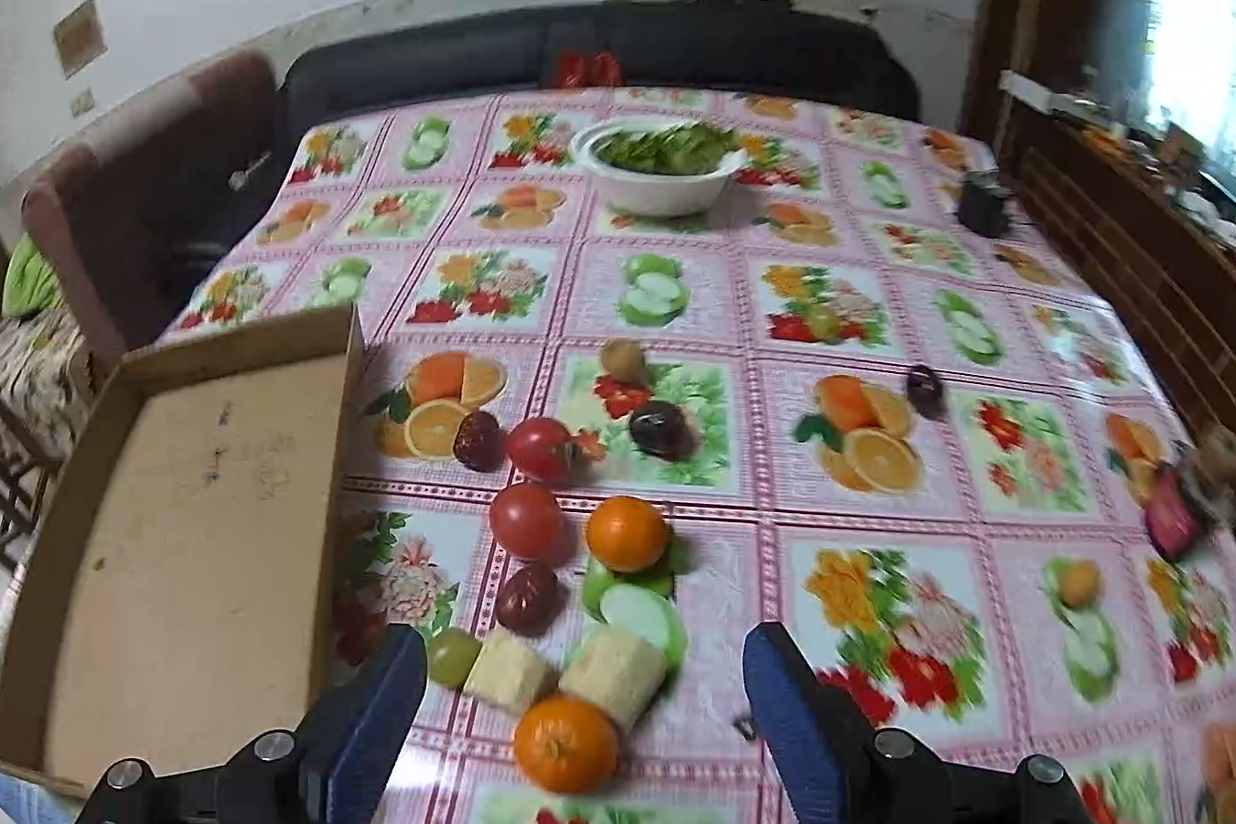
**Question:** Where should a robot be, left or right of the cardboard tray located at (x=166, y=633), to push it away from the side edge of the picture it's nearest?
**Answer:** left

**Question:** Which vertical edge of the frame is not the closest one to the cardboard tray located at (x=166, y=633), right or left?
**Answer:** right

